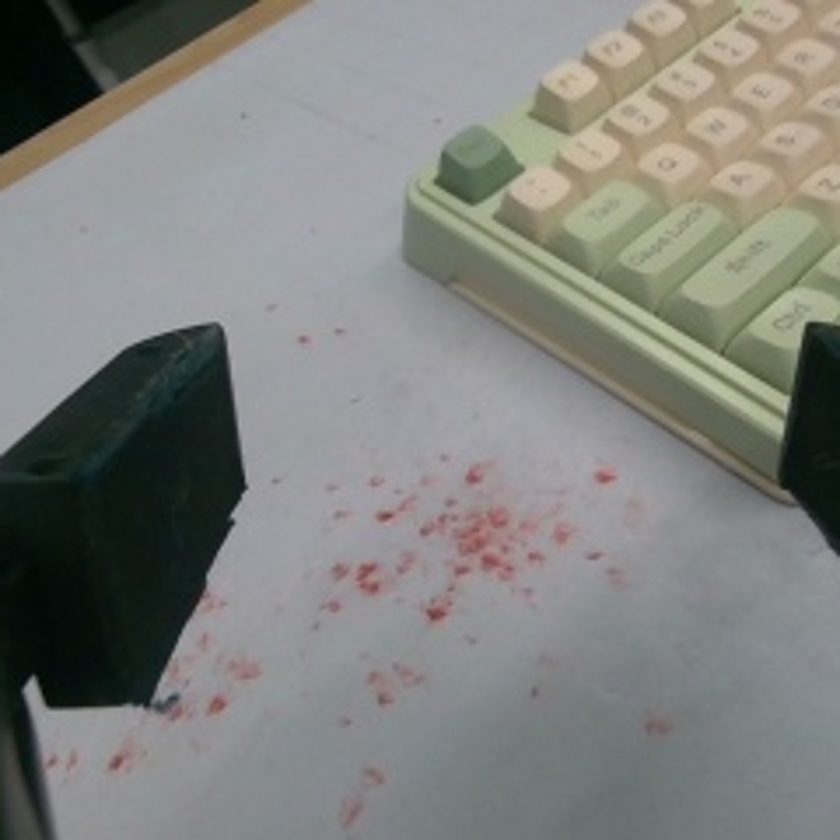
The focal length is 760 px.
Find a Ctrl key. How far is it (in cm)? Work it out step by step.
Location: (481, 166)
Opposite edges: (446, 187), (503, 141)
Apparent size = sqrt((503 - 446)^2 + (187 - 141)^2) = 73 px
True size: about 2.0 cm
Distance from the camera = focal length * true size / apparent size = 760 * 2.0 / 73 = 20.8 cm
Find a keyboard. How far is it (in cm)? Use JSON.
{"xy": [785, 166], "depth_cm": 18.8}
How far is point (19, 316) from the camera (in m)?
0.29
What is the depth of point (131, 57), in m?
1.49
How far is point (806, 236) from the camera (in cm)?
17.1
